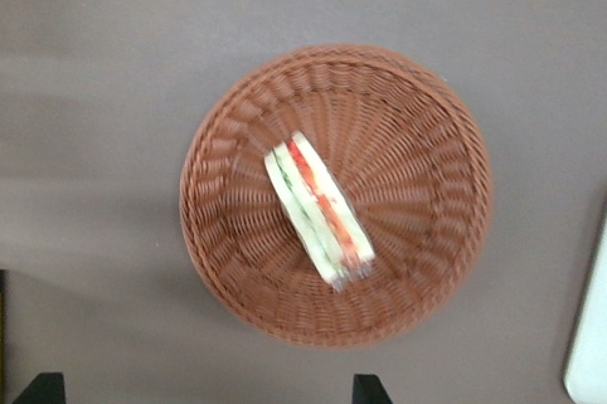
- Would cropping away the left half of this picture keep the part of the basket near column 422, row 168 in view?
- yes
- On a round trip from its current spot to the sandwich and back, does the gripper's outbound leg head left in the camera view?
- no
